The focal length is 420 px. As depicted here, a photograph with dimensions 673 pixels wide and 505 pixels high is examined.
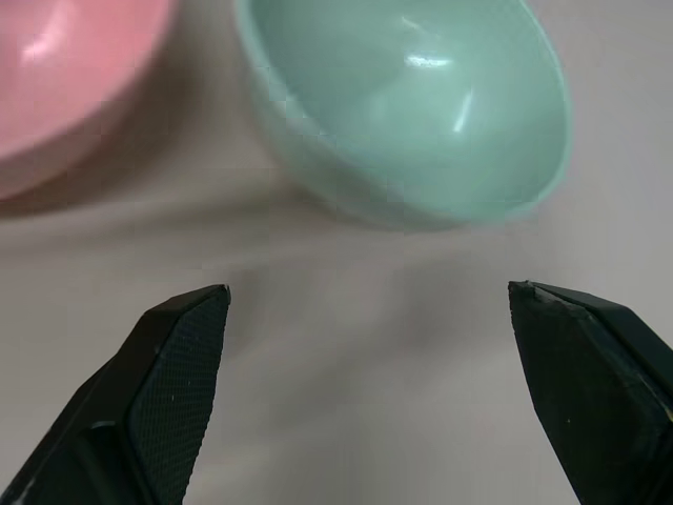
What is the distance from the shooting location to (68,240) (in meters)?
0.13

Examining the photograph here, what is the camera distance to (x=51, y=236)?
12.9 cm

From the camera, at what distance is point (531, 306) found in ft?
0.30

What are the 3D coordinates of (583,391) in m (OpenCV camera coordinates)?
(0.044, 0.024, 0.072)

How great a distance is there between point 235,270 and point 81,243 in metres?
0.05

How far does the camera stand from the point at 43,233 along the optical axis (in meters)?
0.13

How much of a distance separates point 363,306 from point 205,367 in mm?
92

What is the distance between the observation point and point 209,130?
16.0cm

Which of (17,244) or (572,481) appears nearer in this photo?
(572,481)

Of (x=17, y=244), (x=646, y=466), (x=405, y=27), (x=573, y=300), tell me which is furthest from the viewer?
(x=405, y=27)

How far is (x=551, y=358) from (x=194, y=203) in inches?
4.86

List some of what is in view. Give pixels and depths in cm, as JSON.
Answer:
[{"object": "green bowl", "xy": [409, 106], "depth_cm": 19.7}]

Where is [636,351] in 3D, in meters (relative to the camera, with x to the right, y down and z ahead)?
(0.049, 0.016, 0.065)

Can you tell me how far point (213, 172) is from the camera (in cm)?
15.8

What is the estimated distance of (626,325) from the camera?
71 millimetres

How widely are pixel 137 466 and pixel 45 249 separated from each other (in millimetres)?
96

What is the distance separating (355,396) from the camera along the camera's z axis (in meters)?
0.15

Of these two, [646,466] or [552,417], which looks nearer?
[646,466]
